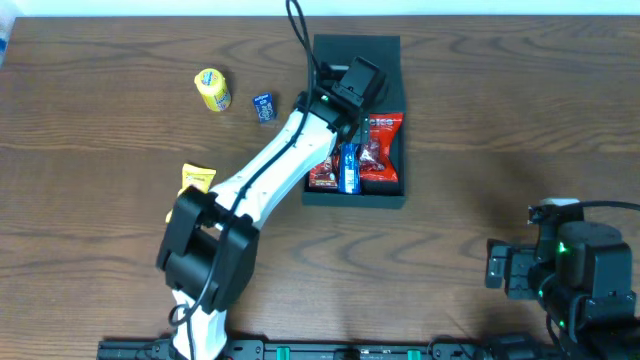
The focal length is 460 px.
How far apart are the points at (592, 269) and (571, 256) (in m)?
0.025
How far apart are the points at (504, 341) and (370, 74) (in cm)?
44.7
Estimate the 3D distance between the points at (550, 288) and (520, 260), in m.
0.051
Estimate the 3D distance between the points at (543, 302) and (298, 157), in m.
0.329
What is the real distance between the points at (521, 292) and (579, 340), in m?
0.150
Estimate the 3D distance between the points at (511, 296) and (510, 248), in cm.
6.1
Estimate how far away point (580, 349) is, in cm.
42.1
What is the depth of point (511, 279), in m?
0.574
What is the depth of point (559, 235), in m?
0.467
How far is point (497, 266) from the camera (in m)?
0.593
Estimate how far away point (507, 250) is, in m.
0.585
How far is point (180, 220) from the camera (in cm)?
47.3
